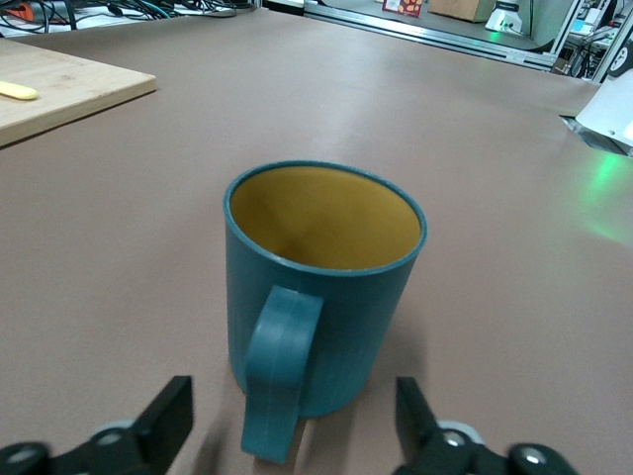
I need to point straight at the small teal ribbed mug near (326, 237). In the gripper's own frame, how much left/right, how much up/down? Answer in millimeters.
Shift 14 mm to the right and 61 mm up.
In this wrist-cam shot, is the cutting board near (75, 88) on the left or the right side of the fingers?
Looks like left.
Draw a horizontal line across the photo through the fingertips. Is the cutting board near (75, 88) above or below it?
In the photo, the cutting board near (75, 88) is above the fingertips.
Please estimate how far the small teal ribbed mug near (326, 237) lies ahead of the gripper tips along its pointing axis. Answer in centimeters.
About 3.6 cm.
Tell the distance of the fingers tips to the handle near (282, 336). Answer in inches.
Close to 2.4 in.
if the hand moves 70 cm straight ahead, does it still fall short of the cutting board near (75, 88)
no
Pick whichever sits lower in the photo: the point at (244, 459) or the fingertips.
In the photo, the point at (244, 459) appears lower than the fingertips.
